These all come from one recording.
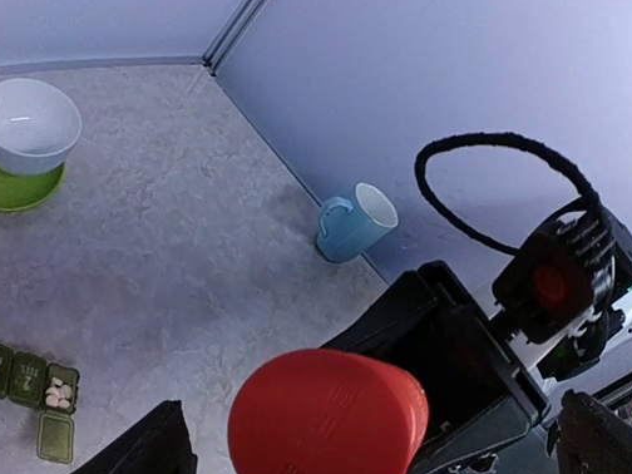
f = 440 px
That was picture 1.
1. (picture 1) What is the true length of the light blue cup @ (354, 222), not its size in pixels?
Taking its longest dimension, the light blue cup @ (354, 222) measures about 0.130m.
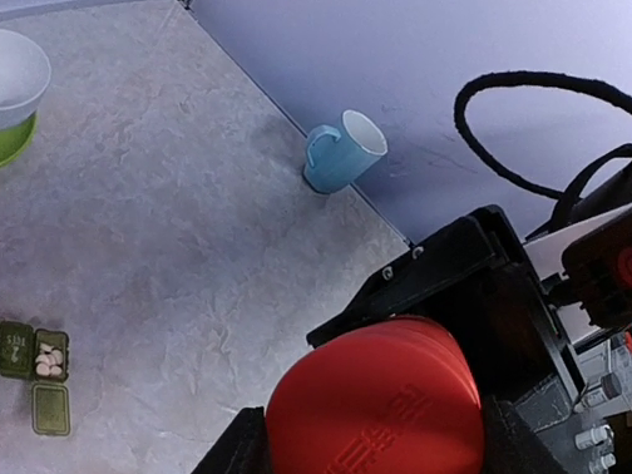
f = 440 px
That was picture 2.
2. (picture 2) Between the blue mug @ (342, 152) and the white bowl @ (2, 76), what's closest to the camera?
Weighing the blue mug @ (342, 152) against the white bowl @ (2, 76) for camera distance, the nearer is the white bowl.
